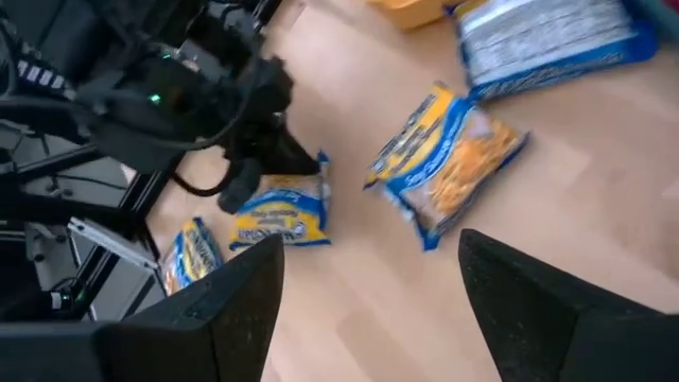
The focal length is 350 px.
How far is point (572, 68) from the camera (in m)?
0.276
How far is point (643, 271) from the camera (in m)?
0.243
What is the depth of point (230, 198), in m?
0.320
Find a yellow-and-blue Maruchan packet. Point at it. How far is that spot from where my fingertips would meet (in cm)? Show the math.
Where the fingertips would meet: pixel (372, 250), depth ≈ 10.9 cm
Yellow-and-blue Maruchan packet: pixel (453, 144), depth ≈ 30.7 cm
Forward = object depth − fingertip depth = 30.7 − 10.9 = 19.8 cm
Right of the fingertips ≈ 9.2 cm
Down from the fingertips ≈ -6.0 cm
Straight-line distance = √(forward² + right² + down²) = √(19.8² + 9.2² + (-6.0)²) = 22.6 cm
